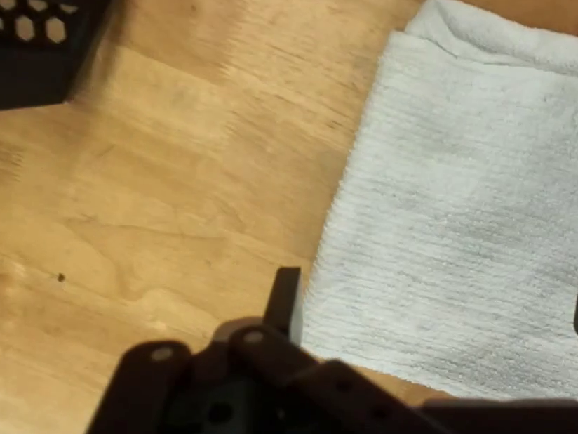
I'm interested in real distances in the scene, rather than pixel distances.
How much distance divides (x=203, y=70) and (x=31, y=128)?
111mm

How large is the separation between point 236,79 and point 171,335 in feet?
0.551

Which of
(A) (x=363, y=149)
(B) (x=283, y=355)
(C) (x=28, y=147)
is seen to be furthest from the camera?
(C) (x=28, y=147)

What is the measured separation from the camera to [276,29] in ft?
0.902

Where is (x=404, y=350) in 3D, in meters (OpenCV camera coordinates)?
(0.071, 0.081, 0.309)

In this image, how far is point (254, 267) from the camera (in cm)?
31.7

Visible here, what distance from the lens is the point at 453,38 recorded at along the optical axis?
0.845 ft

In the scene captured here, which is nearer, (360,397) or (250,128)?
(360,397)

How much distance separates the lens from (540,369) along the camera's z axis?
11.60 inches

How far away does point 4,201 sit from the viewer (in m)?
0.338

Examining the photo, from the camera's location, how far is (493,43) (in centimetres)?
25.4

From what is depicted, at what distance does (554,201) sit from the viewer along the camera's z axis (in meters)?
0.268

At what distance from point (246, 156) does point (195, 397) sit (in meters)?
0.201

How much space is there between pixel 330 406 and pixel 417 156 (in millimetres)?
213

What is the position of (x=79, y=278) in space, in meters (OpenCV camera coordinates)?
(-0.132, 0.039, 0.344)

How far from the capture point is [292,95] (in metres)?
0.283

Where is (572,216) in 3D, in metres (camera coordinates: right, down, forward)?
(0.156, 0.000, 0.268)

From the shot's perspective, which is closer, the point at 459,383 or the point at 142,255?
the point at 459,383

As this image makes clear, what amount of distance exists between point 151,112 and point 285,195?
0.292 feet

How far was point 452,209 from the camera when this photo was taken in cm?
28.2

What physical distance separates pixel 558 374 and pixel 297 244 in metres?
0.174

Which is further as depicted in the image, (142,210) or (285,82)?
(142,210)

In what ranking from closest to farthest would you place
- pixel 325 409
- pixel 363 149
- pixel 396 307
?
pixel 325 409 < pixel 363 149 < pixel 396 307
